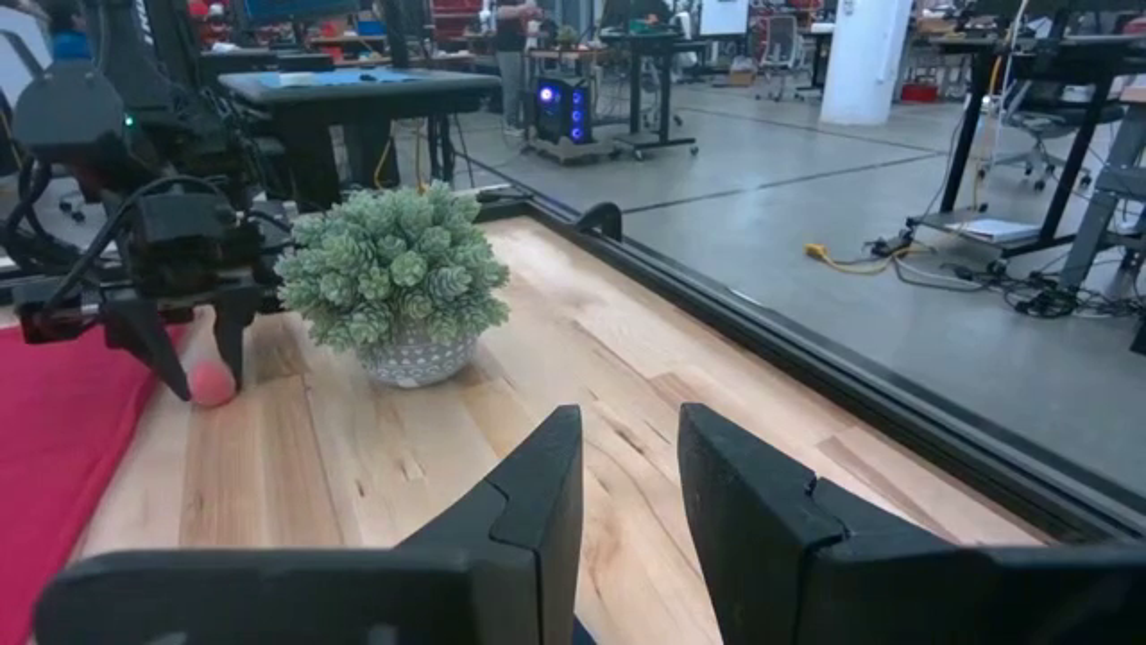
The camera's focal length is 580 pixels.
Which would need a bigger patch of clear table to be put down, the red ball or the potted plant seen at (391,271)? the potted plant
Starting from the middle of the photo, should the arm slide left or right to touch the red ball? left
Using the usual image convention with the origin at the top-left corner, which has a greater row index: the red ball or the potted plant? the red ball
Suppose a sheet of paper hides the photo's right half. Would most of the red ball be hidden? no
If the left arm grips the red ball across its width and the right arm grips the potted plant the same way, which arm's gripper is open wider, right arm or left arm? right arm
